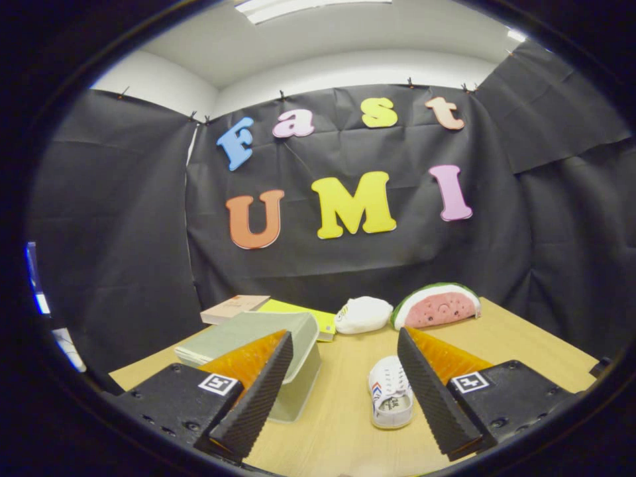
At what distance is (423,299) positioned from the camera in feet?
1.82

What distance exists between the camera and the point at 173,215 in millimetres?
951

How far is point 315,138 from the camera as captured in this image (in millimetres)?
930

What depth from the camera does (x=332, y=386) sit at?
336mm

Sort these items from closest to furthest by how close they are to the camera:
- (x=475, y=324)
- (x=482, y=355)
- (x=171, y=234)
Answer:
(x=482, y=355)
(x=475, y=324)
(x=171, y=234)

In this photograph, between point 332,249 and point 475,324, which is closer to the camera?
point 475,324

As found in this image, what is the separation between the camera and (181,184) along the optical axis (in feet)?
3.31

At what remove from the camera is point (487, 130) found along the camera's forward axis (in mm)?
706

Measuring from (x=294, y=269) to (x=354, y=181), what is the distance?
1.717 ft

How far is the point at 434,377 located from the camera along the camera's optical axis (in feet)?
0.22

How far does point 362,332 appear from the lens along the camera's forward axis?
600mm

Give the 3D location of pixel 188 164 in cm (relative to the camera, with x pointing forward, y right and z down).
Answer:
(101.9, -78.6, -49.9)

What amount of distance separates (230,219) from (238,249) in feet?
0.57

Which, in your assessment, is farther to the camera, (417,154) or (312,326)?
(417,154)

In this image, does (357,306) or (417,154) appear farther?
(417,154)

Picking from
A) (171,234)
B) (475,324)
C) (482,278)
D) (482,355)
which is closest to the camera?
(482,355)

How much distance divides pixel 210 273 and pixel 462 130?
1.58 m

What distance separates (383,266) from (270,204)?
601mm

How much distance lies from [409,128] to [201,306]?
5.007 ft

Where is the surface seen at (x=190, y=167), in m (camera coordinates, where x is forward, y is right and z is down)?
(1.016, -0.761, -0.469)

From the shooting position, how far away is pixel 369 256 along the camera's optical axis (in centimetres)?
88.7

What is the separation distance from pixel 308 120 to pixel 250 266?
88.0 centimetres

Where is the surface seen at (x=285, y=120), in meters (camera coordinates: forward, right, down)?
(0.967, -0.199, -0.722)
